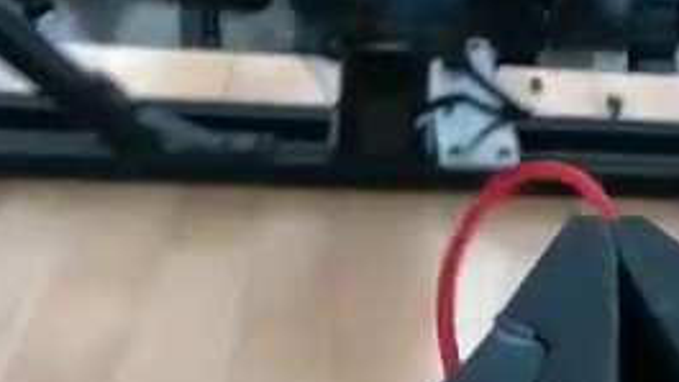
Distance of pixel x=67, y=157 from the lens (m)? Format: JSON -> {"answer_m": 0.515}
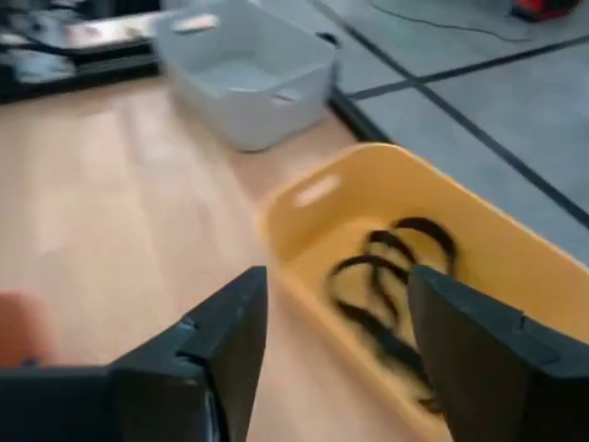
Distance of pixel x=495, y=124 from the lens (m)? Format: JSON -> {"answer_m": 1.876}
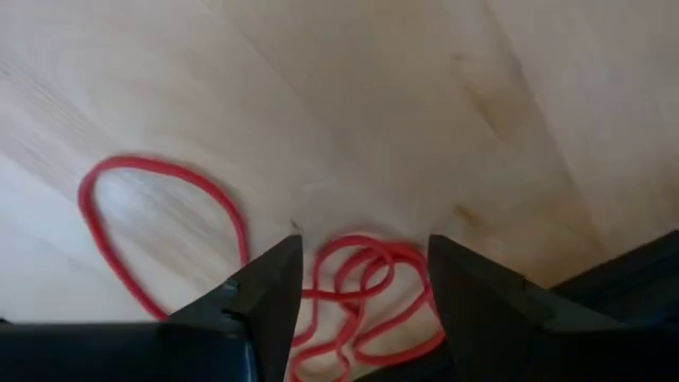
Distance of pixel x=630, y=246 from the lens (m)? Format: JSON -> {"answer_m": 0.117}
